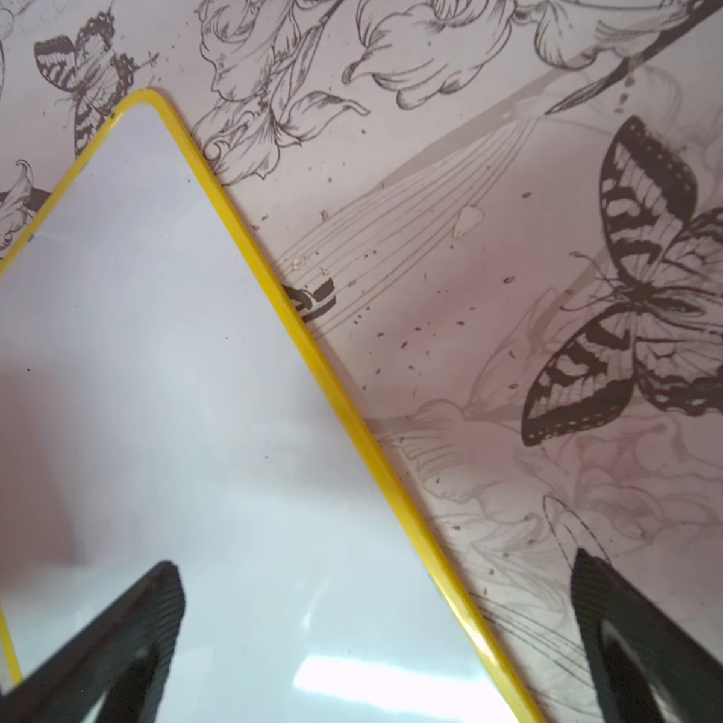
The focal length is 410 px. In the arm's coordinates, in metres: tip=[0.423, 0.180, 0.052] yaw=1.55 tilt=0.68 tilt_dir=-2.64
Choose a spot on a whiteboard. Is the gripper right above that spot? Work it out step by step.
Whiteboard: at (143, 430)
Spot straight below the gripper: (423, 538)
Offset right in the image: about -0.125 m
Offset up in the image: about 0.028 m
Image right, in the arm's axes = (cos(yaw), sin(yaw)) = (cos(1.55), sin(1.55)) = (0.021, 1.000)
Image up, in the arm's axes = (-sin(yaw), cos(yaw)) = (-1.000, 0.021)
Move = offset right * image right + offset up * image up = -0.125 * (0.021, 1.000) + 0.028 * (-1.000, 0.021) = (-0.031, -0.124) m
New position = tip + move = (0.423, 0.180) + (-0.031, -0.124) = (0.392, 0.056) m
Length of the move = sqrt((-0.031)^2 + (-0.124)^2) = 0.128 m
Lined up (within 0.02 m)? 0.128 >= 0.02, so no
